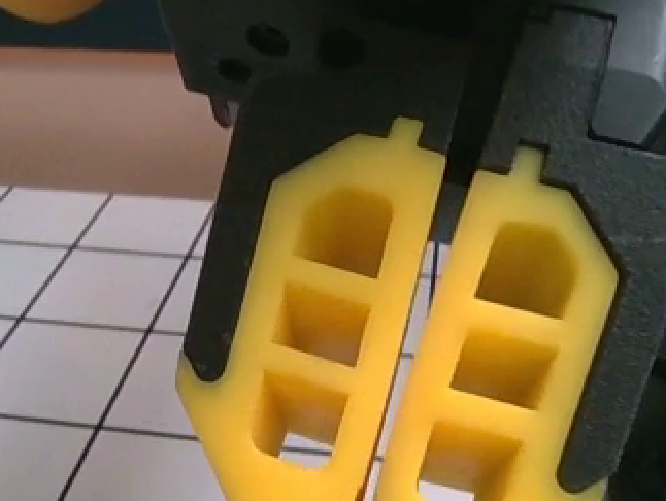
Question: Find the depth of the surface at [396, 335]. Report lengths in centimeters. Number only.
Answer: 10.0

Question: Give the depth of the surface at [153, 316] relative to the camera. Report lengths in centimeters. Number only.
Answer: 60.2

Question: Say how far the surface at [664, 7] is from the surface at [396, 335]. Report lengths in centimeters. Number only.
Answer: 5.1

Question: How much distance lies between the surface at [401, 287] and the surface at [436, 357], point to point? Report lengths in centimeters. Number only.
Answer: 1.0

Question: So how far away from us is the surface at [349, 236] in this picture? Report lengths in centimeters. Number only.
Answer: 11.1

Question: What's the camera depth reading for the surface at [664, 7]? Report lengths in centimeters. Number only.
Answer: 10.2

